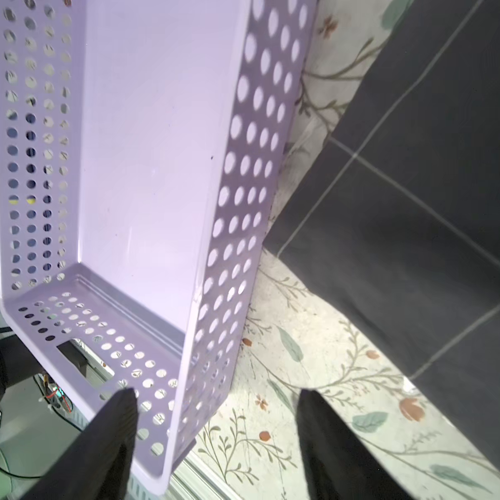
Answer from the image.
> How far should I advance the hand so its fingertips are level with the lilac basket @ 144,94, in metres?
Approx. 0.22 m.
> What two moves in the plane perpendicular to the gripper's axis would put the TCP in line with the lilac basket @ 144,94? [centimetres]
To center the lilac basket @ 144,94 on the tool axis, the gripper moves 7 cm to the left and 9 cm up.
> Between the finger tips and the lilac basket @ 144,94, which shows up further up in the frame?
In the frame, the lilac basket @ 144,94 appears further up.
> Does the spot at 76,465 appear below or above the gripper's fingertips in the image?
The spot at 76,465 appears below the gripper's fingertips in the image.
